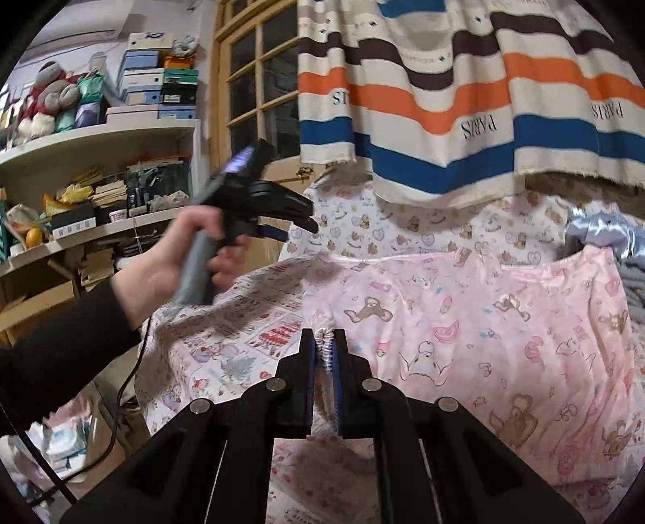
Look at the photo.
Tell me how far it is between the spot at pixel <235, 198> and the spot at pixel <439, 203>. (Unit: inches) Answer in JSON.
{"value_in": 14.9}
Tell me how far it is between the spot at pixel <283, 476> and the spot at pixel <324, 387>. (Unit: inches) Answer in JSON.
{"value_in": 2.4}
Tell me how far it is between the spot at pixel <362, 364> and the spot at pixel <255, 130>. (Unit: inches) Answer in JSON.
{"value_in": 46.7}
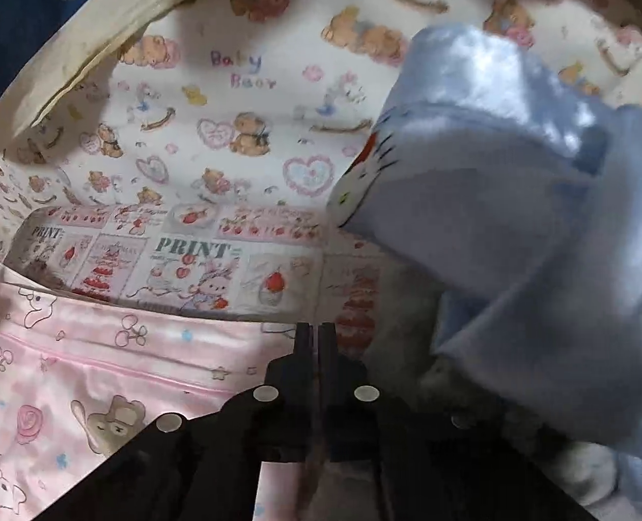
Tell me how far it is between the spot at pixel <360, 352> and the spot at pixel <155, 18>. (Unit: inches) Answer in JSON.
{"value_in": 8.2}
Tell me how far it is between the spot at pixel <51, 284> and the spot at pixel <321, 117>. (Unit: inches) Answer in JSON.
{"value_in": 8.9}
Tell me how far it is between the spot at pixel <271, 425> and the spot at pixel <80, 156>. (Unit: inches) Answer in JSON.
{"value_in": 11.2}
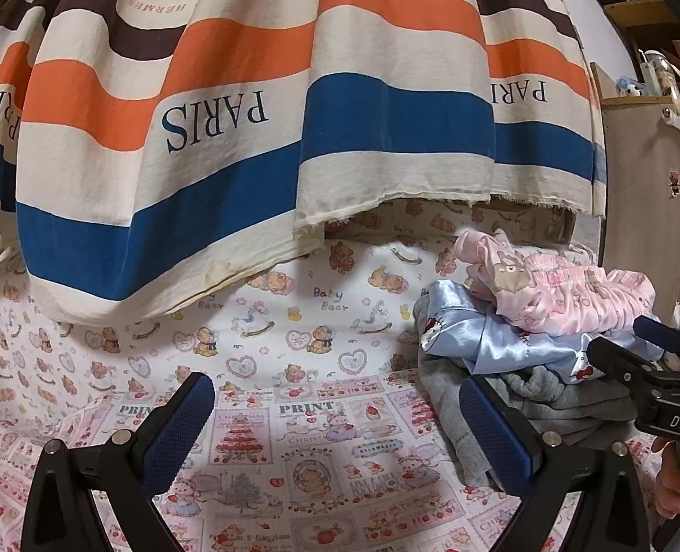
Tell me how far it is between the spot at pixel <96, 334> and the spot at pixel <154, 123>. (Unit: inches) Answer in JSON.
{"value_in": 9.9}
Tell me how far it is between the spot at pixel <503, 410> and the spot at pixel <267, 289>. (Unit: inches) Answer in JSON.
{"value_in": 9.6}
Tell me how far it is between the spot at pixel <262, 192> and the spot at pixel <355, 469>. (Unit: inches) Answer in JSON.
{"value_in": 9.9}
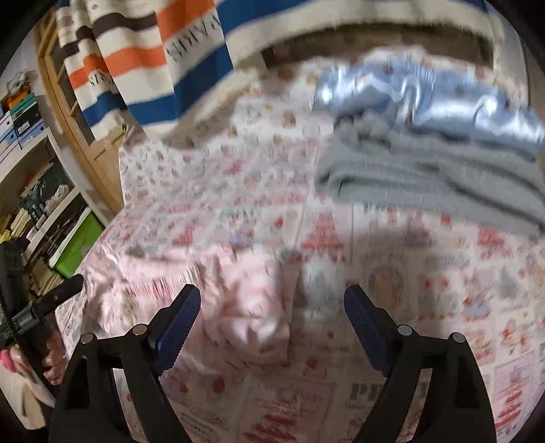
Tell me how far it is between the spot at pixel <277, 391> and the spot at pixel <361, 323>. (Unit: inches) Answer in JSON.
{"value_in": 3.0}
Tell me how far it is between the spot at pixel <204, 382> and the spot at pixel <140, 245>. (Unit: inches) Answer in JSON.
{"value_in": 9.5}
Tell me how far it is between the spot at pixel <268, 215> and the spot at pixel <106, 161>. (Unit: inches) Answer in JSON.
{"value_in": 46.6}
